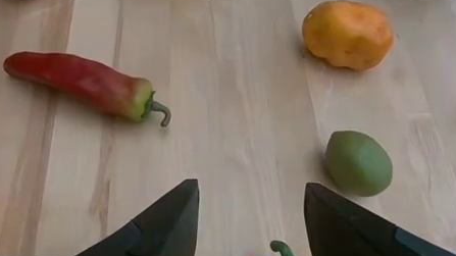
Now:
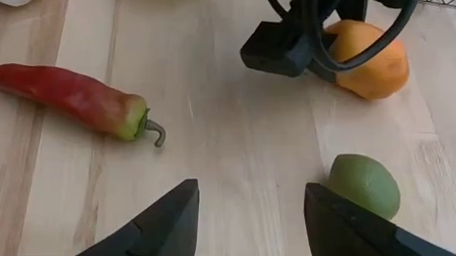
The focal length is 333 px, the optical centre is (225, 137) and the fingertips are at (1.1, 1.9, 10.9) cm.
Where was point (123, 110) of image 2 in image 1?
[131, 93]
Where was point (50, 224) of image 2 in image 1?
[66, 198]
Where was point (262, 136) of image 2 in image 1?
[262, 115]
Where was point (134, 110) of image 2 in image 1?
[140, 93]
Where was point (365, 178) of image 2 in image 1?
[359, 154]
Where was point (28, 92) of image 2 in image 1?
[42, 78]
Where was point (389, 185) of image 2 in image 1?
[382, 160]
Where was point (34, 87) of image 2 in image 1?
[47, 73]
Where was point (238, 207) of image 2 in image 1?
[240, 181]
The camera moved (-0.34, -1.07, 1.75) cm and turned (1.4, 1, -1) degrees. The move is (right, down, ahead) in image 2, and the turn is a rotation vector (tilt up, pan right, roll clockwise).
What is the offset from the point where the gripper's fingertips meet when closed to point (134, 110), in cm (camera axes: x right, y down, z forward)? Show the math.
Match in image 1: (140, 93)
Lens distortion: small, but the point shifts too little to triangulate reliably
Depth by eye ≈ 24.4 cm
Right of the camera = (x - centre x) · depth / focal length = (134 - 225) · 24.4 / 333 = -6.7 cm
Down from the camera = (y - centre y) · depth / focal length = (110 - 137) · 24.4 / 333 = -2.0 cm
Offset = (right, down, depth) - fingertips = (-6.7, -2.0, 24.4) - (1.1, 1.9, 10.9) = (-7.8, -3.9, 13.5) cm
Is that point where the fingertips would close? no
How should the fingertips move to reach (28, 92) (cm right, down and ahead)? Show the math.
Match in image 1: (42, 78)
Lens distortion: small, but the point shifts too little to triangulate reliably
Depth by eye ≈ 23.9 cm
Right of the camera ≈ -14.3 cm
Down from the camera ≈ -3.3 cm
Offset = (right, down, depth) - fingertips = (-14.3, -3.3, 23.9) - (1.1, 1.9, 10.9) = (-15.4, -5.2, 13.0) cm
Is that point where the fingertips would close? no
